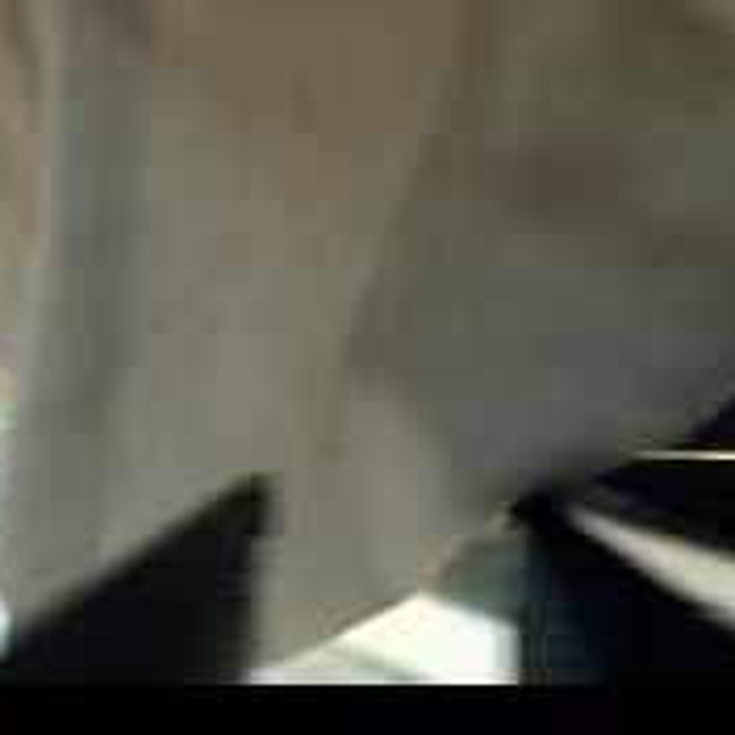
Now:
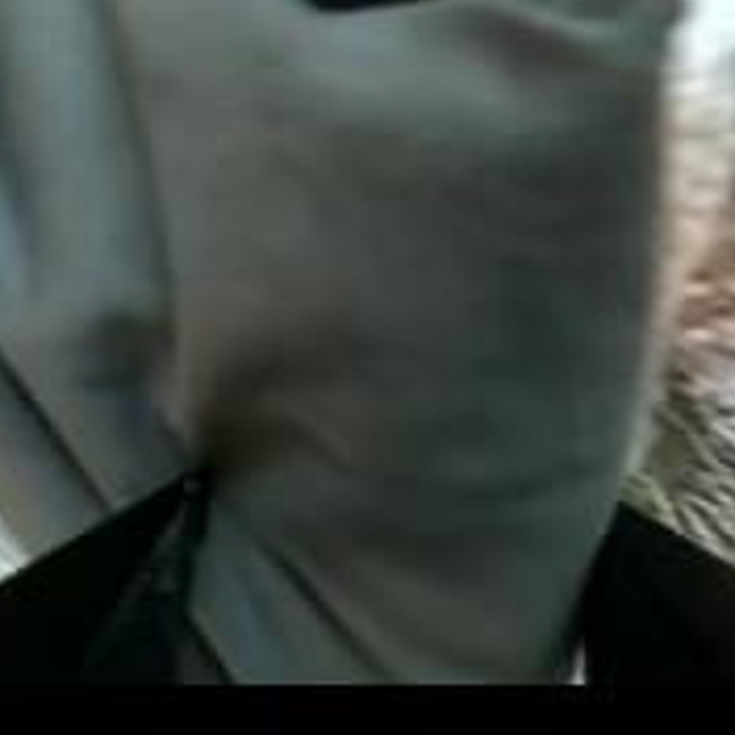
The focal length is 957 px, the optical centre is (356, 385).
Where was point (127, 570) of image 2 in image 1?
on the gripper
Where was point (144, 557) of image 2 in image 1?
on the gripper
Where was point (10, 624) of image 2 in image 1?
on the gripper
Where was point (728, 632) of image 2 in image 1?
on the gripper
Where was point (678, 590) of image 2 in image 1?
on the gripper
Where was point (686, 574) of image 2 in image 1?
on the gripper
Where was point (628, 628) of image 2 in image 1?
on the gripper
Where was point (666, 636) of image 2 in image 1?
on the gripper
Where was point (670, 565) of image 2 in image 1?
on the gripper
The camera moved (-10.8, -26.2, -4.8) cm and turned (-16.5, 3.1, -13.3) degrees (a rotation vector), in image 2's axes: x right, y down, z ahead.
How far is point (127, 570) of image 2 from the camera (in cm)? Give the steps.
In image 1: it moves with the camera, so can't triangulate
Estimated depth ≈ 12.9 cm
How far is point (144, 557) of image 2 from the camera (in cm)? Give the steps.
In image 1: it moves with the camera, so can't triangulate
Estimated depth ≈ 13.4 cm
